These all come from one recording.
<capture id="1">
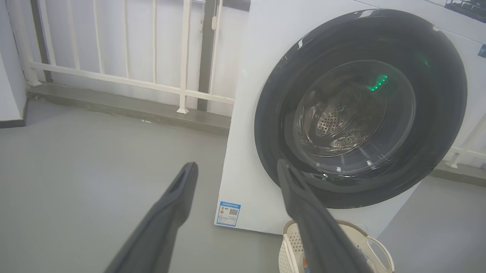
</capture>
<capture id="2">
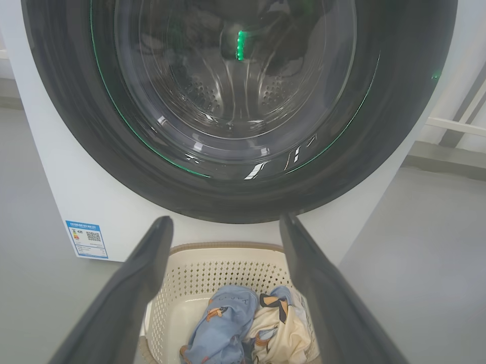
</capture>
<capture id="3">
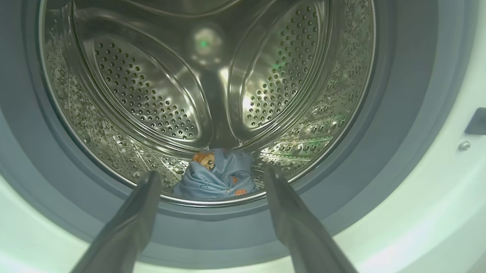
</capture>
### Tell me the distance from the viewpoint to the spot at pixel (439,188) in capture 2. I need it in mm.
1109

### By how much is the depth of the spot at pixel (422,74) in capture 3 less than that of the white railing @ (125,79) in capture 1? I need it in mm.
1024

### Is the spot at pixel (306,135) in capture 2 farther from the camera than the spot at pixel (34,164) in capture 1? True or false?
false

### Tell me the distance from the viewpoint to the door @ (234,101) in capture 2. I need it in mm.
380

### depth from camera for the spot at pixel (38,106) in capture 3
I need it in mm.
158

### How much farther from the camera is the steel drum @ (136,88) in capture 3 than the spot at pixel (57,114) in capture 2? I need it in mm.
111

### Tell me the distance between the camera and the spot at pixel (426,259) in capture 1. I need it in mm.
679

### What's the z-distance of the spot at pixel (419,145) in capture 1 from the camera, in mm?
453

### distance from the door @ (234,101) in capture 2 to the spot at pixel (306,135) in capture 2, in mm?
120

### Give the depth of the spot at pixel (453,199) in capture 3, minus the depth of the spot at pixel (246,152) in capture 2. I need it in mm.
-168

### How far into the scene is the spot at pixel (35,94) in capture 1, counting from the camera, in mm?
1154

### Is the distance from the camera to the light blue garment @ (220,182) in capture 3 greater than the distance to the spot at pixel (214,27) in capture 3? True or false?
false

